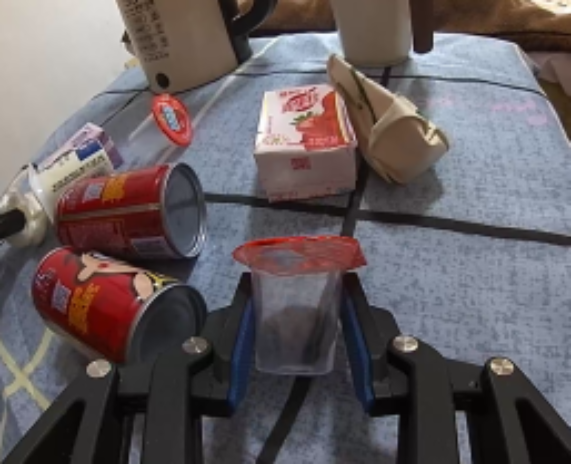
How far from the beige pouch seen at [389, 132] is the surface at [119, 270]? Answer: about 0.140 m
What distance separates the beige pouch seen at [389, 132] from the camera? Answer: about 0.150 m
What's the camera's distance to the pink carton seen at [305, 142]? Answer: about 0.164 m
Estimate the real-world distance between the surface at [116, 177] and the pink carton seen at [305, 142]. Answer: about 0.104 m
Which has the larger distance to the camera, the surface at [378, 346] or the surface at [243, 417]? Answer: the surface at [243, 417]
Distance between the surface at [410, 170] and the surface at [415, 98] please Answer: about 0.105 m
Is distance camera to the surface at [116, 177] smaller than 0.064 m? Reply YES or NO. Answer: NO
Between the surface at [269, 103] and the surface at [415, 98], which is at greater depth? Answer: the surface at [415, 98]
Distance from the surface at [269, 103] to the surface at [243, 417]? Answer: about 0.173 m
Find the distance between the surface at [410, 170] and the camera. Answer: about 0.161 m
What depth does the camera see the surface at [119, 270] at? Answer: about 0.123 m
